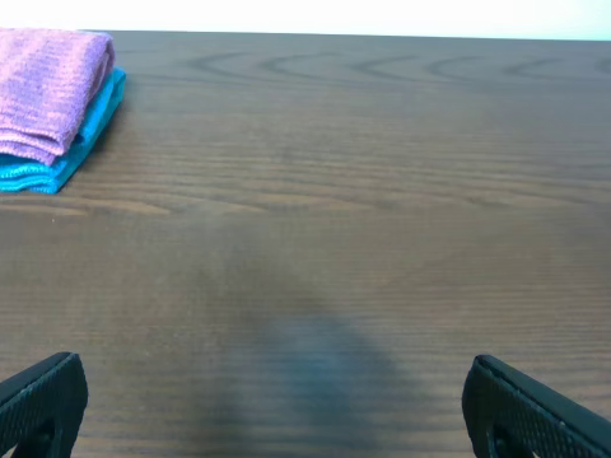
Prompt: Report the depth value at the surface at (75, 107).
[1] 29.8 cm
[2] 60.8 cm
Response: 1

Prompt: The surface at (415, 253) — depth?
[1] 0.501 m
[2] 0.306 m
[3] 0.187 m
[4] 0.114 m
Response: 2

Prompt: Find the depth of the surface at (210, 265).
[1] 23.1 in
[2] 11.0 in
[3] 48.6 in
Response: 2

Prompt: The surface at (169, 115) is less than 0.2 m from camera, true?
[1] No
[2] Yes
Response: 1

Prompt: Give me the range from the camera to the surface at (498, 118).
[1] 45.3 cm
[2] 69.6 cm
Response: 1

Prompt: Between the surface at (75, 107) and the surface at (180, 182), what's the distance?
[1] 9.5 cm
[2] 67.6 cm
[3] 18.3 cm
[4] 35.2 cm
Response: 1

